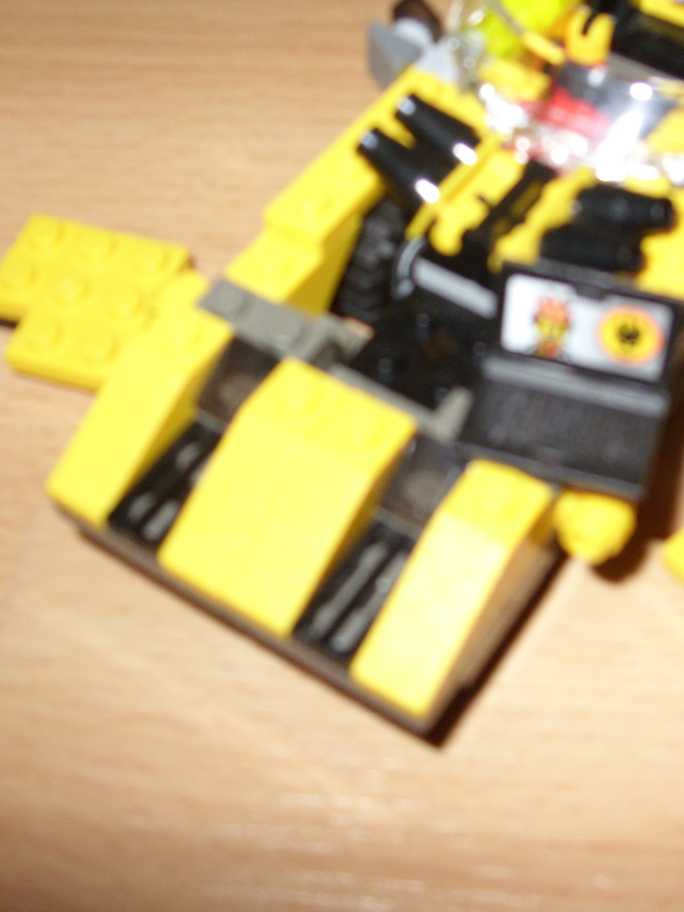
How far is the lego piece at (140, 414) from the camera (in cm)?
15.3
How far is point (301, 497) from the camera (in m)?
0.14
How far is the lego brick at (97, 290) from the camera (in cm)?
19.5
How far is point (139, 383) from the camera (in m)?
0.15
